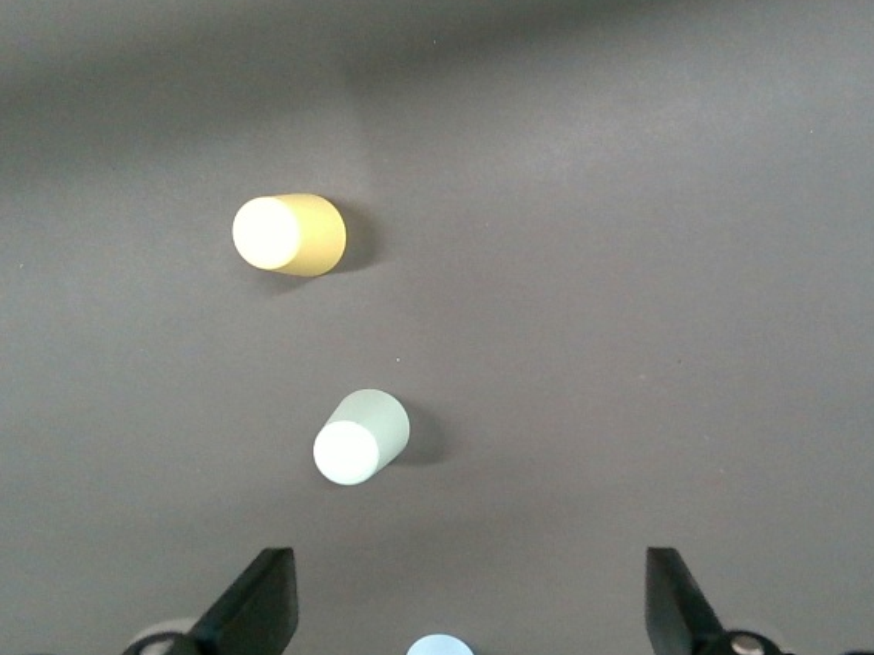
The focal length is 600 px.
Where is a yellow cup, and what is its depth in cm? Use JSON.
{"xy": [294, 234], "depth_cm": 47.6}
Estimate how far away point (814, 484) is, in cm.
58.2
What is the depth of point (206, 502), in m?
0.612
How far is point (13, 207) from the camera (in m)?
0.567
